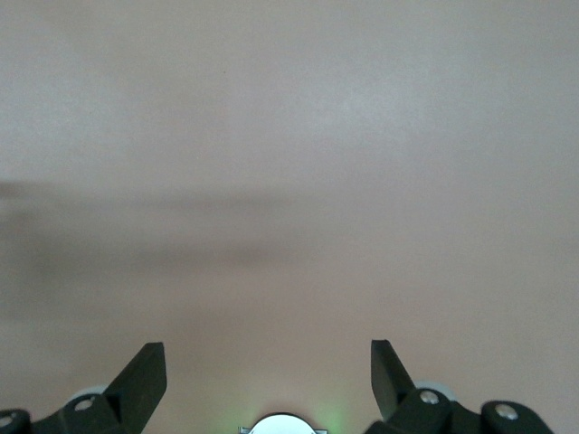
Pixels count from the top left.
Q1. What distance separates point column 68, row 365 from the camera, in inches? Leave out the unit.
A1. 28.6

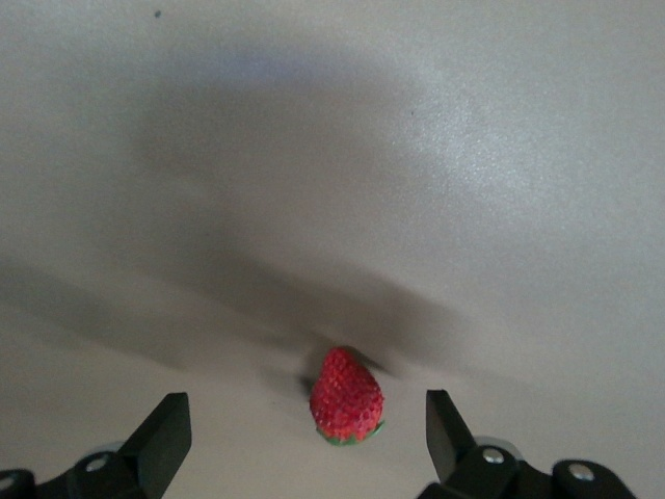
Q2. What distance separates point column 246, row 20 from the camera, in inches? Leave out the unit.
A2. 5.4

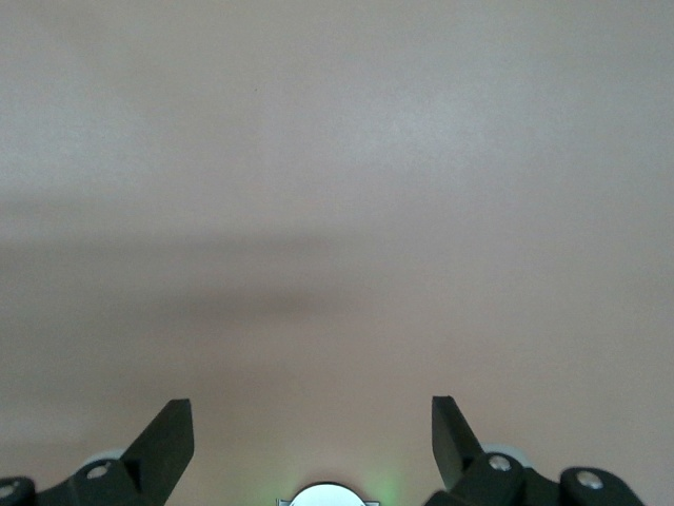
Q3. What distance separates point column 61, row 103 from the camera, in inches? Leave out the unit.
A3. 24.3

